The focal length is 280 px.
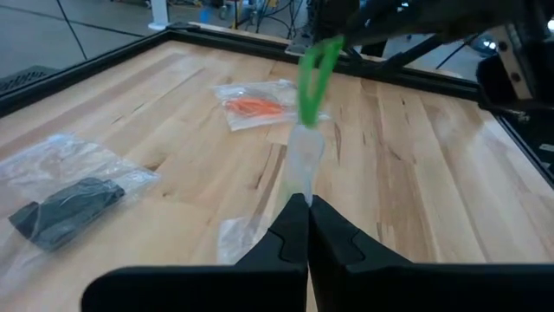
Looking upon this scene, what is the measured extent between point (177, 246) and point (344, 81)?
49.8cm

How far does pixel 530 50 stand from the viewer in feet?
0.507

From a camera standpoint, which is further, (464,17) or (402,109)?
(402,109)

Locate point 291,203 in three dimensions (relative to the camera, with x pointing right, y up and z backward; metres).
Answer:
(0.004, -0.015, -0.094)

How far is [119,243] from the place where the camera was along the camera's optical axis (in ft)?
0.770

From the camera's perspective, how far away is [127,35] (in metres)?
2.967

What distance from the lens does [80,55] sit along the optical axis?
2.410 m

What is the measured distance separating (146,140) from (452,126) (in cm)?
50.0

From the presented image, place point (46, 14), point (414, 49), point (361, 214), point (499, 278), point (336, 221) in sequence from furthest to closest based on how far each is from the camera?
point (46, 14) > point (414, 49) > point (361, 214) > point (336, 221) > point (499, 278)

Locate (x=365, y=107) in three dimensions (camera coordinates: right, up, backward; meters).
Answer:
(0.158, 0.093, -0.513)

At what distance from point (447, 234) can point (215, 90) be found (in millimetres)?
402

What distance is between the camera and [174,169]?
1.045 feet

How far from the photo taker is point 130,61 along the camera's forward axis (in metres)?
0.552

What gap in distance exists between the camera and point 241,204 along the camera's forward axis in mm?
289

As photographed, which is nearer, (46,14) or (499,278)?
(499,278)

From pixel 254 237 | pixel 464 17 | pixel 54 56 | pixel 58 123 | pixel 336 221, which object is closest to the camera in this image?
pixel 336 221

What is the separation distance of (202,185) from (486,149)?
17.55 inches

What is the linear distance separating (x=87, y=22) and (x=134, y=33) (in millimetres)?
614

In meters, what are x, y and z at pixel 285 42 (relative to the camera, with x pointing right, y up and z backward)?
(0.015, 0.304, -0.729)

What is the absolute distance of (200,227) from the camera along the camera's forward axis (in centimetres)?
25.9

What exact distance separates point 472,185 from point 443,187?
0.047 metres

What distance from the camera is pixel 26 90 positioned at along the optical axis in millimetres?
387

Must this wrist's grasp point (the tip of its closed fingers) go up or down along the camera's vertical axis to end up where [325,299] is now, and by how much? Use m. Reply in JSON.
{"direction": "down", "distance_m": 0.018}

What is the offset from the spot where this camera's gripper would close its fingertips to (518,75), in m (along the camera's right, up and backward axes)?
(0.131, 0.068, -0.054)

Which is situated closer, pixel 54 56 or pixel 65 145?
pixel 65 145

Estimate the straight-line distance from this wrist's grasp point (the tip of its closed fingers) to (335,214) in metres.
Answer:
0.028

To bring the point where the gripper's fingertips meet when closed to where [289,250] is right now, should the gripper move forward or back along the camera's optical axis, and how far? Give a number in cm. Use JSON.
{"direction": "back", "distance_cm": 4.7}
